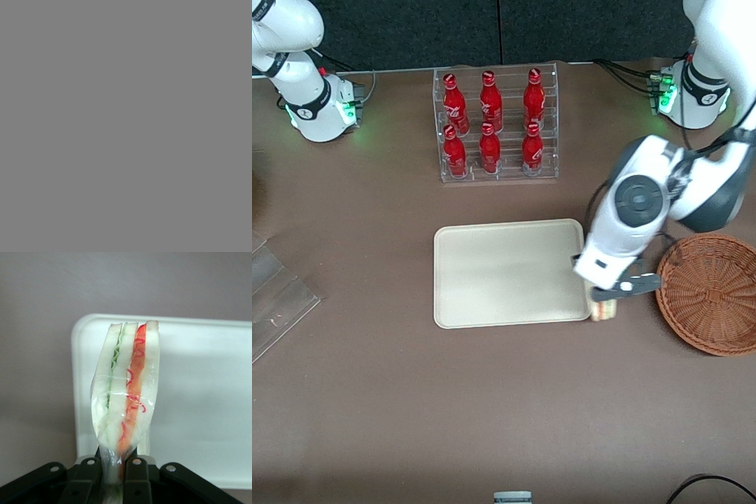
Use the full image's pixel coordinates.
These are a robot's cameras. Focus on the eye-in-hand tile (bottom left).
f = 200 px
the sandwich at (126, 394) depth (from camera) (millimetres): 148
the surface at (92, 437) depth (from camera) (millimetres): 322
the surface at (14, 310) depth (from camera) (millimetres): 276
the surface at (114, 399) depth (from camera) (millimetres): 148
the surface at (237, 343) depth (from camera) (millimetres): 272
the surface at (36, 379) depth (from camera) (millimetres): 302
